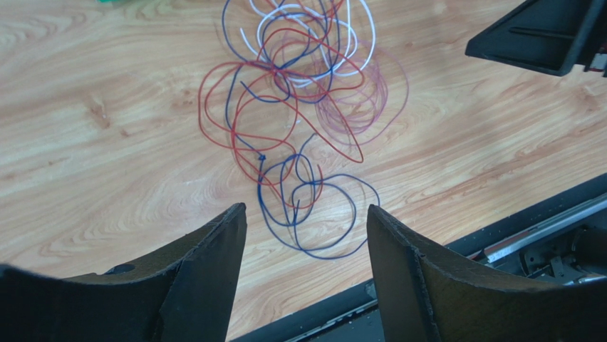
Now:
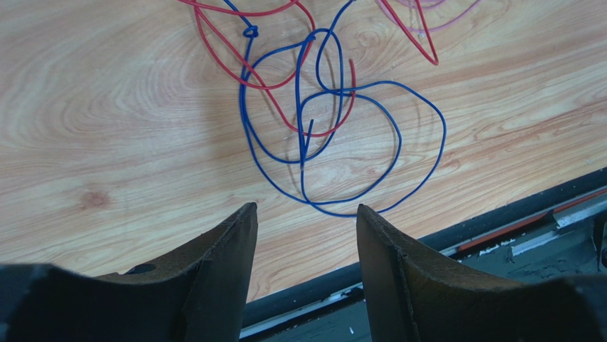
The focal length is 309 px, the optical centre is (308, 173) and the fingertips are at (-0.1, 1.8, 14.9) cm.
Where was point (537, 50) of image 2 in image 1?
[434, 146]
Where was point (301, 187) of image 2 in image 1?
[295, 240]
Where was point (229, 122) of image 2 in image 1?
[252, 204]
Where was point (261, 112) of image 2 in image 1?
[270, 198]
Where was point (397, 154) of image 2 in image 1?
[355, 216]
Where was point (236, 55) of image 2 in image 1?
[255, 169]
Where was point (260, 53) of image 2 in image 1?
[267, 167]
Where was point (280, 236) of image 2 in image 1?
[286, 274]
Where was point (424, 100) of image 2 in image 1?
[364, 183]
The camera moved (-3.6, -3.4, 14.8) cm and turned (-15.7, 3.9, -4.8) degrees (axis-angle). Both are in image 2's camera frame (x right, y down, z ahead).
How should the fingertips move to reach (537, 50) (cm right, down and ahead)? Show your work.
Match in image 1: (434, 146)
Lens distortion: small
With the camera's turn undone = (434, 146) rotated by (15.7, -3.9, 4.8) degrees = (422, 69)
Parallax in x = 422 - 537 = -115 px
Pixels from centre = 422 - 308 = 114 px
Depth = (focal length * move right - pixels from centre * move ahead) / parallax = (309 * (-3.6) - 114 * 14.8) / (-115) = (-1112.4 - 1687.2) / (-115) = -2799.6 / (-115) = 24.3 cm
Right of the camera: about 18.3 cm
Down from the camera: about -9.9 cm
Offset = (right, down, depth) - fingertips = (18.3, -9.9, 24.3) - (-0.1, 1.8, 14.9) = (18.4, -11.7, 9.4) cm
Between the fingers? no
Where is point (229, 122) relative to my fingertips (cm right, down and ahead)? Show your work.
Match in image 1: (252, 204)
Lens distortion: small
With the camera's turn undone = (252, 204) rotated by (15.7, -3.9, 4.8) degrees = (230, 113)
Parallax in y = 113 - 122 = -9 px, too small to triangulate
Estimated depth: about 19.6 cm
Right of the camera = (x - centre x) * depth / focal length = (229 - 308) * 19.6 / 309 = -5.0 cm
Down from the camera = (y - centre y) * depth / focal length = (122 - 173) * 19.6 / 309 = -3.2 cm
Offset = (right, down, depth) - fingertips = (-5.0, -3.2, 19.6) - (-0.1, 1.8, 14.9) = (-4.9, -5.0, 4.7) cm
Between the fingers? no
